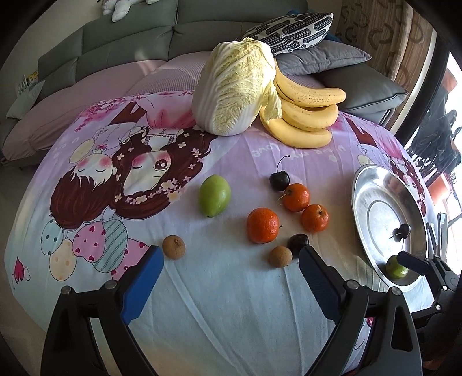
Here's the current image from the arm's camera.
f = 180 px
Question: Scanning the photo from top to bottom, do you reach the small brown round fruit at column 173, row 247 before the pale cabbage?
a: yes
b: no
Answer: b

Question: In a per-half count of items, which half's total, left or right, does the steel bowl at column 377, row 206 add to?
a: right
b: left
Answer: a

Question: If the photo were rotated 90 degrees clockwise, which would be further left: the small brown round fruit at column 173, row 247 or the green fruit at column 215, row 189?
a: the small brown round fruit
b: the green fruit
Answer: a

